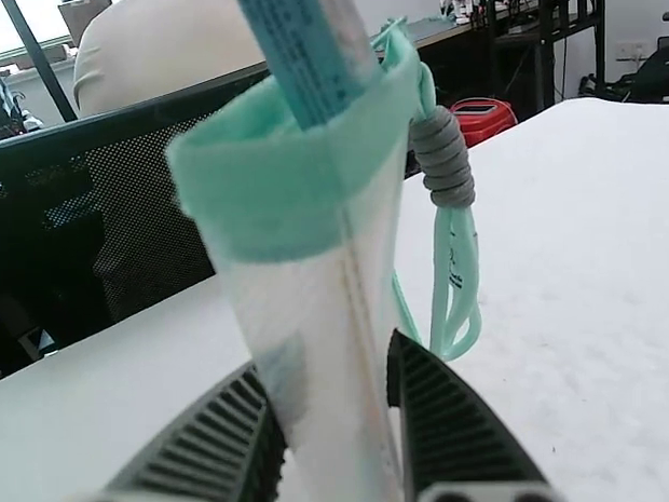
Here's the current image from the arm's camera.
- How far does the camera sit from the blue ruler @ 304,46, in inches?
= 3.1
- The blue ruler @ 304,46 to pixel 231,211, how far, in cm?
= 3.0
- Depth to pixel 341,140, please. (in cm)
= 8.2
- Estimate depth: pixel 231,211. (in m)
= 0.085
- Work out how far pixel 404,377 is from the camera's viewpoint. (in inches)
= 4.3
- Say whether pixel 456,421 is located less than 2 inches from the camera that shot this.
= no
